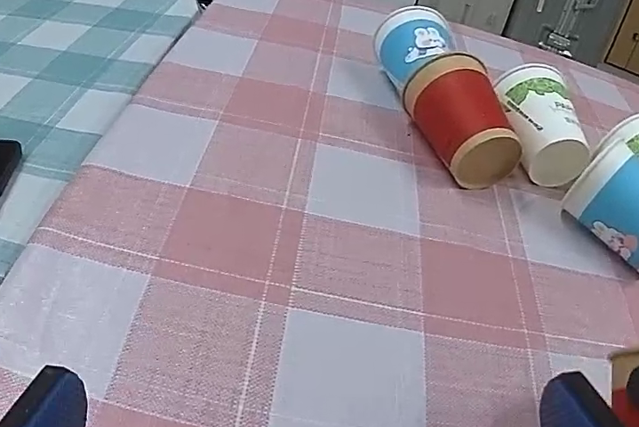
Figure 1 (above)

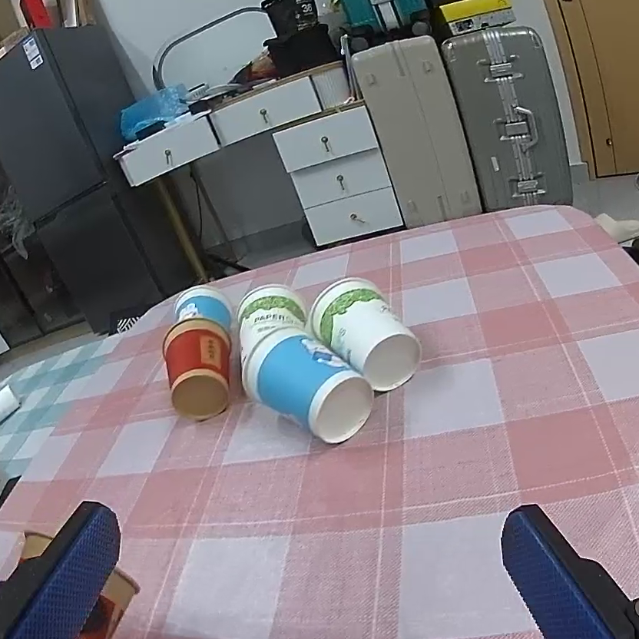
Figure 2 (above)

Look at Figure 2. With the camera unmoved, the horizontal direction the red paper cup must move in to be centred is right.
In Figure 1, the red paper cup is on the right.
